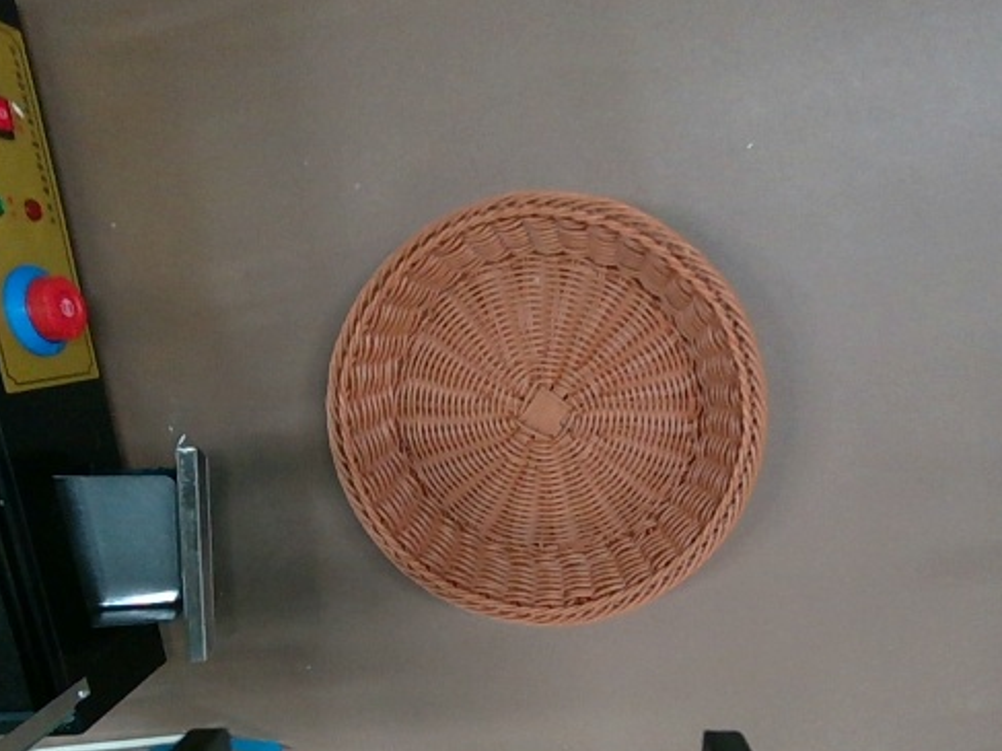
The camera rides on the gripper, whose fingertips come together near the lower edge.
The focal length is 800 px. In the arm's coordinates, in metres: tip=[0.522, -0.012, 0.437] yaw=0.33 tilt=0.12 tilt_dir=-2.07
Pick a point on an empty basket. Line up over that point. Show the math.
Empty basket: at (548, 408)
Where the gripper would land: (564, 416)
Gap right in the image ≈ -0.012 m
Gap up in the image ≈ 0.005 m
Image right, in the arm's axes = (cos(yaw), sin(yaw)) = (cos(0.33), sin(0.33)) = (0.946, 0.324)
Image up, in the arm's axes = (-sin(yaw), cos(yaw)) = (-0.324, 0.946)
Move = gap right * image right + gap up * image up = -0.012 * (0.946, 0.324) + 0.005 * (-0.324, 0.946) = (-0.013, 0.001) m
New position = tip + move = (0.522, -0.012) + (-0.013, 0.001) = (0.509, -0.011) m
Distance to move = sqrt((-0.013)^2 + 0.001^2) = 0.013 m
Lined up to begin with (within 0.02 m)? 0.013 < 0.02, so yes
